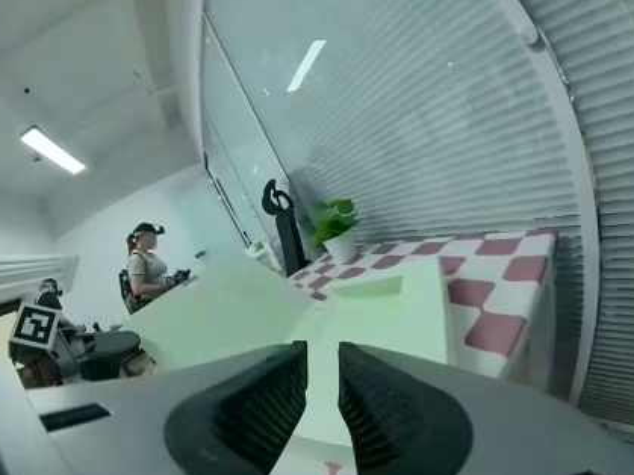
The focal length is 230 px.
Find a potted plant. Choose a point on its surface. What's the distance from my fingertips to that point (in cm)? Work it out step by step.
Where the fingertips would meet: pixel (302, 337), depth ≈ 10.7 cm
Potted plant: pixel (333, 229), depth ≈ 75.4 cm
Forward = object depth − fingertip depth = 75.4 − 10.7 = 64.7 cm
Right of the fingertips ≈ 6.4 cm
Down from the fingertips ≈ -5.5 cm
Distance = √(forward² + right² + down²) = √(64.7² + 6.4² + (-5.5)²) = 65.2 cm
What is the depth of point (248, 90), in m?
1.085
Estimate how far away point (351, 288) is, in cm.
45.7
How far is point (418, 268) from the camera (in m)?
0.362
